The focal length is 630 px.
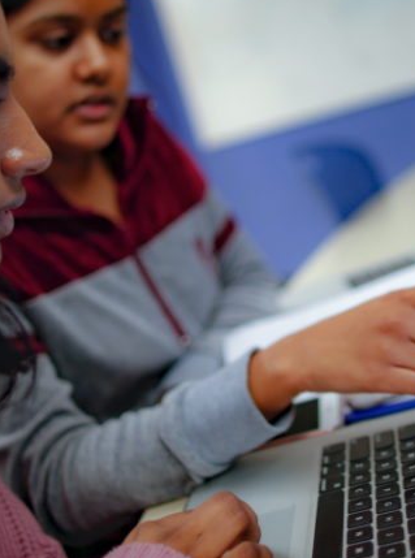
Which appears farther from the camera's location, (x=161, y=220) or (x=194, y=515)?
(x=161, y=220)

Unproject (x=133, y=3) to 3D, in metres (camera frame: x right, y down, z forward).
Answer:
(-0.32, -1.19, 2.72)

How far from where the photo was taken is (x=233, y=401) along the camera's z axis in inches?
24.3

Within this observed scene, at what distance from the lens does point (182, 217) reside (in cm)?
117

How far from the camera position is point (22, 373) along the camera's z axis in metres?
0.68

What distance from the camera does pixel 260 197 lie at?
2.98 metres

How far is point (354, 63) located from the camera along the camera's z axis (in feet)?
9.10

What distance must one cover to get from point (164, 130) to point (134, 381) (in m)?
0.54

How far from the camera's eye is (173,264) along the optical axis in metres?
1.10

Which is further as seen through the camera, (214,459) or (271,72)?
(271,72)

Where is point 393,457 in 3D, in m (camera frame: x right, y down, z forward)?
(0.16, 0.16, 0.55)

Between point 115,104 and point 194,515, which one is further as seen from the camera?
point 115,104

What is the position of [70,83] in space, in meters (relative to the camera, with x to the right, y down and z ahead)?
(-0.19, -0.28, 0.90)

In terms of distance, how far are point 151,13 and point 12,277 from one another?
2240mm

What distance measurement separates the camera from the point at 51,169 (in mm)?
1001

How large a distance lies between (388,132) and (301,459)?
2.48 metres

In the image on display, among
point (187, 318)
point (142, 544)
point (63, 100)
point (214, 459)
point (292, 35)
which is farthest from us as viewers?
point (292, 35)

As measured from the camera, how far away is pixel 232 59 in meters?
2.82

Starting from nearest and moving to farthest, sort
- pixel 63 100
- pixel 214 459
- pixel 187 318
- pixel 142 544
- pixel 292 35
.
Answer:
pixel 142 544 → pixel 214 459 → pixel 63 100 → pixel 187 318 → pixel 292 35

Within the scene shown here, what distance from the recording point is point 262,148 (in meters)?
2.92

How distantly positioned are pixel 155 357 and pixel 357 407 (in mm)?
390

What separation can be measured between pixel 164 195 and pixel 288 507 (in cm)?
72

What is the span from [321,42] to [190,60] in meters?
0.58
